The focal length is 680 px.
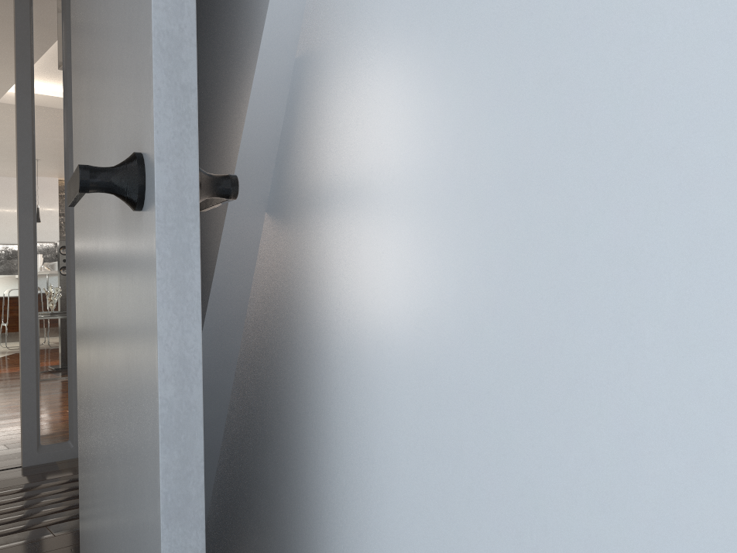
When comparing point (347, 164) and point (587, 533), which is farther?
point (347, 164)

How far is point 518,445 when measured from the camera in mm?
456

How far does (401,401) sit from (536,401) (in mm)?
190

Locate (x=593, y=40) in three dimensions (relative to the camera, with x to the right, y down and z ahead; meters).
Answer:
(0.13, -0.14, 0.39)

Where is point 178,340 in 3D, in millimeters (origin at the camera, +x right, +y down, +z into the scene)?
(-179, 61, 672)

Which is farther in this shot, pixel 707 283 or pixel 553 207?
pixel 553 207

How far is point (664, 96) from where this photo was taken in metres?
0.34

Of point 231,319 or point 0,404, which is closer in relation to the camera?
point 231,319

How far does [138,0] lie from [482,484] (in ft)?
1.94

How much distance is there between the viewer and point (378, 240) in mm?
643

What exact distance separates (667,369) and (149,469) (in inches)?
21.5

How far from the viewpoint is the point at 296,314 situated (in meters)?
0.85

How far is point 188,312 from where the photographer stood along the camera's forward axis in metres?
0.68

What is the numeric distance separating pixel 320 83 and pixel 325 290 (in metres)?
0.23

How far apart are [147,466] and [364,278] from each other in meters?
0.30

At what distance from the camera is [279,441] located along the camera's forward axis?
0.91m

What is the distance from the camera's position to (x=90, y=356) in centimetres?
123

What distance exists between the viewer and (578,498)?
1.32 feet

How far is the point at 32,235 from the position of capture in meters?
3.46

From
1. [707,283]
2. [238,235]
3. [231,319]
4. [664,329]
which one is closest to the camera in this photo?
[707,283]

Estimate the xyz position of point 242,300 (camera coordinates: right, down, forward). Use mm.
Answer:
(-182, 36, 1024)

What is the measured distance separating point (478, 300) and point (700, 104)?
221 millimetres

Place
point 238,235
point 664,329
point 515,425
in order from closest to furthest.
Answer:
point 664,329
point 515,425
point 238,235
